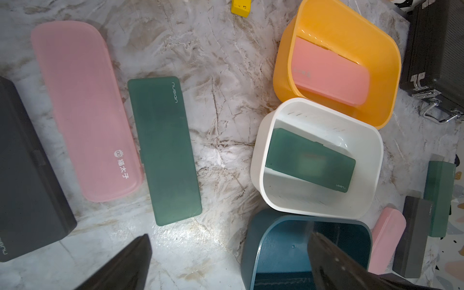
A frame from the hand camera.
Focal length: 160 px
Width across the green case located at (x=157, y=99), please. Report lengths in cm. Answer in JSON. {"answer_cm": 6.9}
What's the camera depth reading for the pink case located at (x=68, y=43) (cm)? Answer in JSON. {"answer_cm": 20.2}
